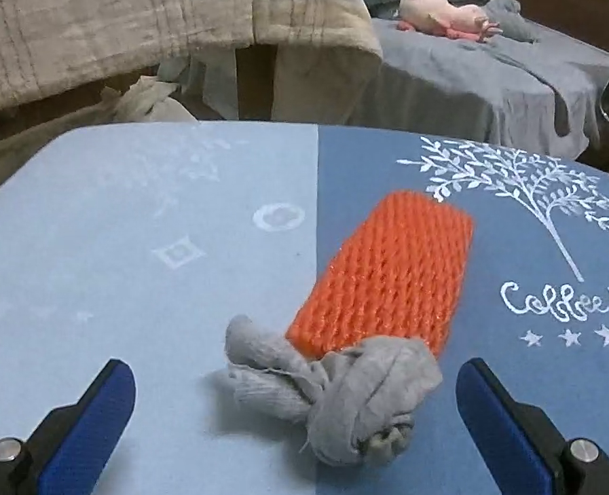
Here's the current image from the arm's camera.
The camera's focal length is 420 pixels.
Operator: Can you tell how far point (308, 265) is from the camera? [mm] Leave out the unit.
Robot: 228
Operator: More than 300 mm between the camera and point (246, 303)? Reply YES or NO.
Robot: NO.
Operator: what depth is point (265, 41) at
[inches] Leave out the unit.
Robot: 21.7
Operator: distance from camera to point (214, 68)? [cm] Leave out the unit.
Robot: 165.6
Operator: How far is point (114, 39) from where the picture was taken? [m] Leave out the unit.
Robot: 0.432
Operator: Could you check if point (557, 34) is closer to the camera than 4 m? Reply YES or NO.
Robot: YES.
